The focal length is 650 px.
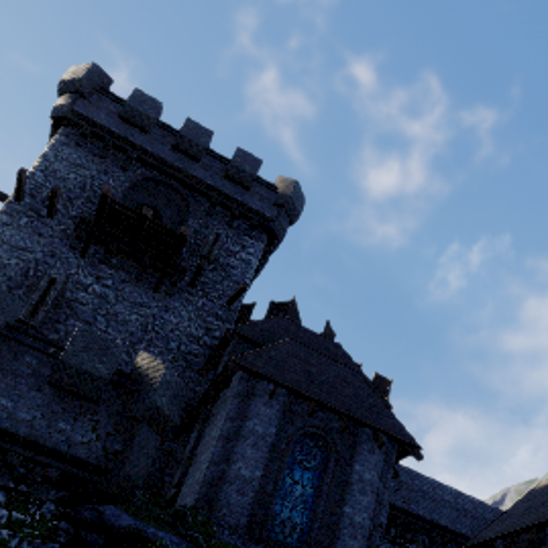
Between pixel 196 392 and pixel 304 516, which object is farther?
pixel 196 392

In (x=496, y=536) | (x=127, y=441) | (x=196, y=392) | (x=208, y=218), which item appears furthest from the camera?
(x=208, y=218)

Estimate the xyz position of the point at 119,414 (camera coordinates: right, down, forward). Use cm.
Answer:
(-420, 397, 1831)

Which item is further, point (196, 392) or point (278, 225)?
point (278, 225)

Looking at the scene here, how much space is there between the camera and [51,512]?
54.7ft

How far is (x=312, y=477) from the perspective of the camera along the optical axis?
65.9 ft

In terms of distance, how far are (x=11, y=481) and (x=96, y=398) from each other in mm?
2894

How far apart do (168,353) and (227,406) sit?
6847 millimetres

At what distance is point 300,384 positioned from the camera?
69.5 feet

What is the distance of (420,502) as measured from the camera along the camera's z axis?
34.4 metres

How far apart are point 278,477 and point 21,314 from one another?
11.7m

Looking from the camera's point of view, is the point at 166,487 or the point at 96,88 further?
the point at 96,88

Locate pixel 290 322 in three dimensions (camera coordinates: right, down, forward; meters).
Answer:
(0.77, 2.21, 28.13)

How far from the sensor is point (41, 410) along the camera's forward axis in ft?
57.9

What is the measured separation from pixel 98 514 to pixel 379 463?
8.95m

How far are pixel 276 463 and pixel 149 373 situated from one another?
4.60 meters

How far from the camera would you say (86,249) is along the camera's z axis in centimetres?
2749

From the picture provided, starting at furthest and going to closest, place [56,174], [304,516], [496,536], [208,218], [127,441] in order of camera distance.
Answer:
[208,218]
[56,174]
[496,536]
[304,516]
[127,441]

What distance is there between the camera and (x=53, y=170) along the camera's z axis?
29.3m

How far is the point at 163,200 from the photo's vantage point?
30.9 meters

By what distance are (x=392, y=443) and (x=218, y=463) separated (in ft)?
20.4

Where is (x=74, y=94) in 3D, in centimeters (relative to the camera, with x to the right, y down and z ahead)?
(-836, -741, 3117)

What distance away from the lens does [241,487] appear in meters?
18.5
